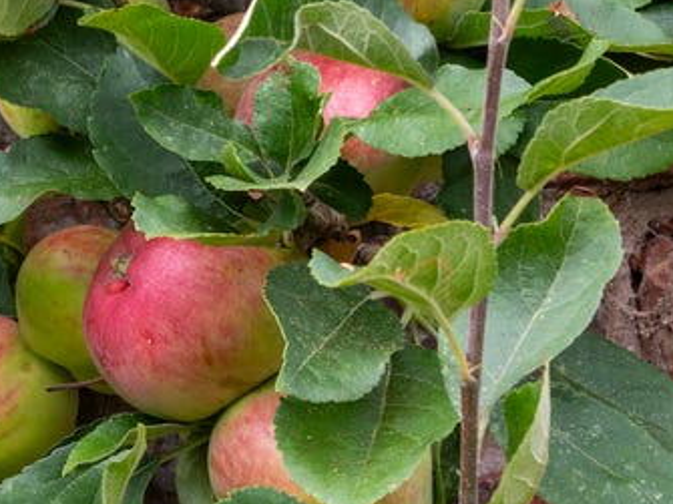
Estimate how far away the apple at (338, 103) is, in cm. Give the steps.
Edge pixels: (256, 77), (436, 177)
Actual size: about 6.8 cm
Size in pixels = sqrt((436 - 256)^2 + (177 - 77)^2) = 206 px
Focal length: about 4650 px
Distance = focal length * actual size / size in pixels = 4650 * 6.8 / 206 = 153.5 cm
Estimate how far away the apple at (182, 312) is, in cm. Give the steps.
Edge pixels: (82, 331), (281, 333)
Actual size: about 6.5 cm
Size in pixels = sqrt((281 - 82)^2 + (333 - 331)^2) = 199 px
Distance = focal length * actual size / size in pixels = 4650 * 6.5 / 199 = 151.9 cm
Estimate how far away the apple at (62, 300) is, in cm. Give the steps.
Edge pixels: (92, 224), (73, 379)
Actual size: about 5.4 cm
Size in pixels = sqrt((92 - 73)^2 + (379 - 224)^2) = 156 px
Distance = focal length * actual size / size in pixels = 4650 * 5.4 / 156 = 161.0 cm
